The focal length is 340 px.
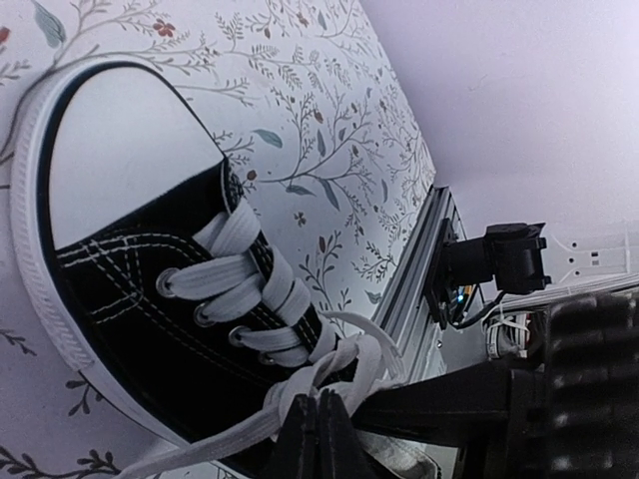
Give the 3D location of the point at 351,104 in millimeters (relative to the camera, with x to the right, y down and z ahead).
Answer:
(35, -132, 327)

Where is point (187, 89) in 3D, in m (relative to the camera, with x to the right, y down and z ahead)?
(-0.068, -0.076, 0.159)

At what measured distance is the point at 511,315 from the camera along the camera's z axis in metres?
0.656

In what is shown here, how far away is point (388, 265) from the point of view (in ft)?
1.013

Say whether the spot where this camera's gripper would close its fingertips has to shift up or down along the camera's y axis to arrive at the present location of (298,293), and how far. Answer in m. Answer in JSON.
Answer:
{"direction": "up", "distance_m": 0.032}

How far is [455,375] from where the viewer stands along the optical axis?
0.105 meters

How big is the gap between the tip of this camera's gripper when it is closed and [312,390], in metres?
0.010

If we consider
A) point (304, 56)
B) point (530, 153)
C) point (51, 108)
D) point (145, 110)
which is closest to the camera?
point (51, 108)

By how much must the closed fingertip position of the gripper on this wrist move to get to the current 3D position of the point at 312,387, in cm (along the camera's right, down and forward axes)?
(-0.2, -0.1, 1.1)

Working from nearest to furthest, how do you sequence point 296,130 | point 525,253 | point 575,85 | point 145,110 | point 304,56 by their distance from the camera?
point 145,110, point 296,130, point 304,56, point 525,253, point 575,85

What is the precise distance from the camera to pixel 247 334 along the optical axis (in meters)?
0.110

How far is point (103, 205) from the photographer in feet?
0.261

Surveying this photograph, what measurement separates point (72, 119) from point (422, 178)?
46.2cm

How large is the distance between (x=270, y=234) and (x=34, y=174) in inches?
5.16

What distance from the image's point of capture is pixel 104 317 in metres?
0.080

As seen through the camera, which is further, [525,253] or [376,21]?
[376,21]

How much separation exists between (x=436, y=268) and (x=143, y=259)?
37.2 cm

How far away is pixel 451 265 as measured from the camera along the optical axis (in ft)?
1.399

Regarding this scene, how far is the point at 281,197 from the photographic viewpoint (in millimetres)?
204

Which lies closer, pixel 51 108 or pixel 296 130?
pixel 51 108

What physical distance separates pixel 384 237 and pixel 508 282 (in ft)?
0.639

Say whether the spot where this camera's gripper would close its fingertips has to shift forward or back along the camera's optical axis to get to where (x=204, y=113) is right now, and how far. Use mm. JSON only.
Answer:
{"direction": "forward", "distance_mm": 72}

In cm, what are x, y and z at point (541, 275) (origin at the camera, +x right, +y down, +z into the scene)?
(26.7, 4.9, 34.3)

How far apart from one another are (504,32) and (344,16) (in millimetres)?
276

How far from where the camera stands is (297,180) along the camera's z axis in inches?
8.73

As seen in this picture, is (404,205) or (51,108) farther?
(404,205)

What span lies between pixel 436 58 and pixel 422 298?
1.321ft
